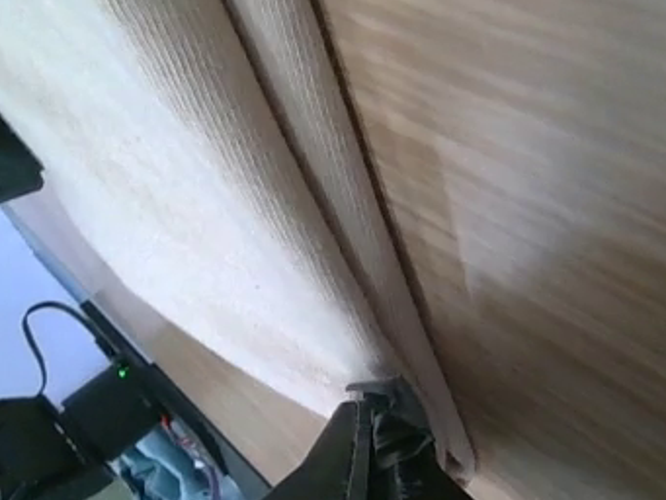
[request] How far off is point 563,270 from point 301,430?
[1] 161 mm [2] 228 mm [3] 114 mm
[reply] [2] 228 mm
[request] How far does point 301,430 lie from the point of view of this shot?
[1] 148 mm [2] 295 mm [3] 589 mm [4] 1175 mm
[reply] [2] 295 mm
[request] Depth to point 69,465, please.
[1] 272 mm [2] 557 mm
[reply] [2] 557 mm
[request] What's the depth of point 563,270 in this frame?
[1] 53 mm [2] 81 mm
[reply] [2] 81 mm
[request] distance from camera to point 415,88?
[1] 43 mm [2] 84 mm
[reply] [2] 84 mm
